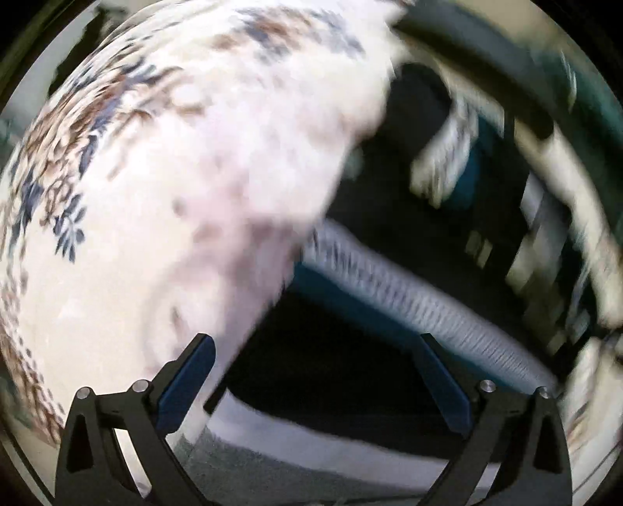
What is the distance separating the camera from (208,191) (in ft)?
0.494

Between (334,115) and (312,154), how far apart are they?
50 millimetres

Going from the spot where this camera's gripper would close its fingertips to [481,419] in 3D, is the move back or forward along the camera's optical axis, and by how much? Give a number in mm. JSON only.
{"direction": "back", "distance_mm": 84}

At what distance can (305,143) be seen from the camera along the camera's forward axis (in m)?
0.165

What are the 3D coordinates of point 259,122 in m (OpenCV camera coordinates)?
(-0.045, -0.113, 0.164)

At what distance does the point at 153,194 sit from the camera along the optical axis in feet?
0.477

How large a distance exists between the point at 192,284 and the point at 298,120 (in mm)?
149

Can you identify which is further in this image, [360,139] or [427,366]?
[360,139]

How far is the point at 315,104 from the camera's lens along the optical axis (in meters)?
0.175

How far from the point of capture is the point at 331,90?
7.15 inches

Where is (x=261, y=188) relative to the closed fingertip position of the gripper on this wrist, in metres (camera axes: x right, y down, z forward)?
(-0.037, -0.086, 0.024)

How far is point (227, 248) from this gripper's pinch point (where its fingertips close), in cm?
7.3

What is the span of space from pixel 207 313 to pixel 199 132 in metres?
0.143

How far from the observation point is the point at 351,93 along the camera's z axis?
18.4 centimetres

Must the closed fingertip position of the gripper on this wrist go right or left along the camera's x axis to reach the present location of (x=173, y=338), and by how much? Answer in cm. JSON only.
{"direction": "left", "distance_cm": 9.3}

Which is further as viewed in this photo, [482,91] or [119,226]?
[482,91]

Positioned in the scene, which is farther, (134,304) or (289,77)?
(289,77)

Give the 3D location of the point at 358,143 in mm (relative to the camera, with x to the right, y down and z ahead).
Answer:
(34, -95, 170)

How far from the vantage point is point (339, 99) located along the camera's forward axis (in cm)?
18.0

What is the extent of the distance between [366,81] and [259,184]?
6.62 inches

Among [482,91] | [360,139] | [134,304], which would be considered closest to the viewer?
[134,304]

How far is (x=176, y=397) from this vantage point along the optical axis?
0.066m

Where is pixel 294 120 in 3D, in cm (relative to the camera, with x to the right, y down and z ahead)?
(-1.7, -11.5, 16.8)

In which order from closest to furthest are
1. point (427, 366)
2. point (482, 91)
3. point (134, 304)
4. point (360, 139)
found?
1. point (427, 366)
2. point (134, 304)
3. point (360, 139)
4. point (482, 91)

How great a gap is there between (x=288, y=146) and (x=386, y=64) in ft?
0.644

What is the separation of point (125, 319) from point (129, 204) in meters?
0.089

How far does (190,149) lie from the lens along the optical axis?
15.5cm
